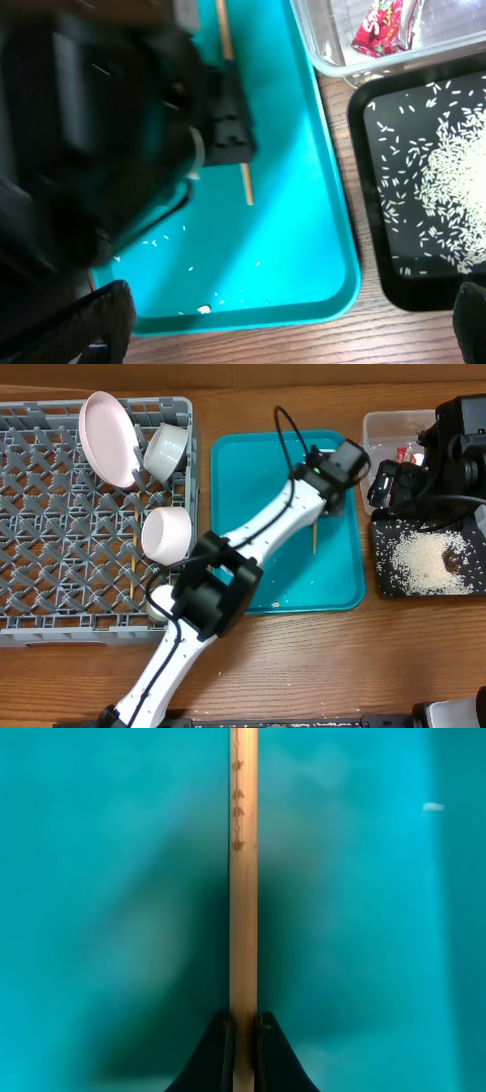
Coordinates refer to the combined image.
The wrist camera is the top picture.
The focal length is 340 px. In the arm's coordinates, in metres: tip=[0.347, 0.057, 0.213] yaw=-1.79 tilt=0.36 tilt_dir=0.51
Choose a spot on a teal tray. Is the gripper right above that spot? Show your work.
Teal tray: at (305, 230)
Where the gripper would land: (351, 178)
Offset right in the picture ≈ -0.041 m
Offset up in the picture ≈ -0.052 m
Picture right, in the arm's axes = (cos(yaw), sin(yaw)) = (cos(-1.79), sin(-1.79)) = (-0.217, -0.976)
Picture up, in the arm's axes = (-sin(yaw), cos(yaw)) = (0.976, -0.217)
Move = offset right × picture right + offset up × picture up = -0.041 × (-0.217, -0.976) + (-0.052) × (0.976, -0.217) = (-0.042, 0.051) m
Goal = tip + move = (0.347, 0.057) + (-0.042, 0.051) = (0.305, 0.108) m
Length of the move = √((-0.042)² + 0.051²) = 0.066 m
Lined up (within 0.02 m)? 0.066 ≥ 0.02, so no
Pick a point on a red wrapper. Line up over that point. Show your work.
Red wrapper: at (388, 17)
Where the gripper would land: (351, 178)
Offset right in the picture ≈ 0.026 m
Offset up in the picture ≈ 0.131 m
Picture right, in the arm's axes = (cos(yaw), sin(yaw)) = (cos(-1.79), sin(-1.79)) = (-0.217, -0.976)
Picture up, in the arm's axes = (-sin(yaw), cos(yaw)) = (0.976, -0.217)
Move = offset right × picture right + offset up × picture up = 0.026 × (-0.217, -0.976) + 0.131 × (0.976, -0.217) = (0.122, -0.054) m
Goal = tip + move = (0.347, 0.057) + (0.122, -0.054) = (0.469, 0.003) m
Length of the move = √(0.122² + (-0.054)²) = 0.133 m
Lined up before the move (within 0.02 m)? 0.133 ≥ 0.02, so no
